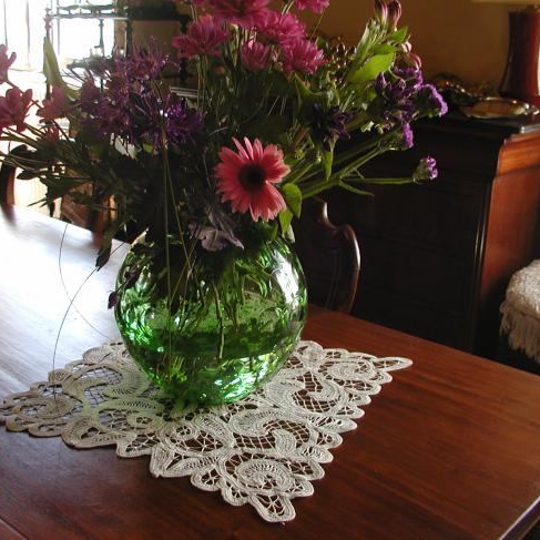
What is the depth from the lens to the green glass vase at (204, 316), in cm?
96.6
